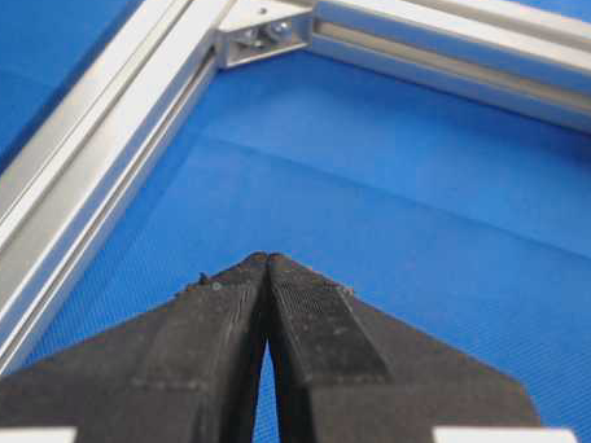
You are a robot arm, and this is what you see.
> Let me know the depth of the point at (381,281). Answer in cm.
26.6 cm or so.
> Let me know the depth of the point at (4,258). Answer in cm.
23.8 cm or so.
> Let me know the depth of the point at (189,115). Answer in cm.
30.8 cm or so.
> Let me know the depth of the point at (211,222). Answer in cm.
27.6 cm or so.
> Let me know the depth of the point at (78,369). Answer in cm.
8.0 cm or so.
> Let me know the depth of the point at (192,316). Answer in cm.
10.1 cm or so.
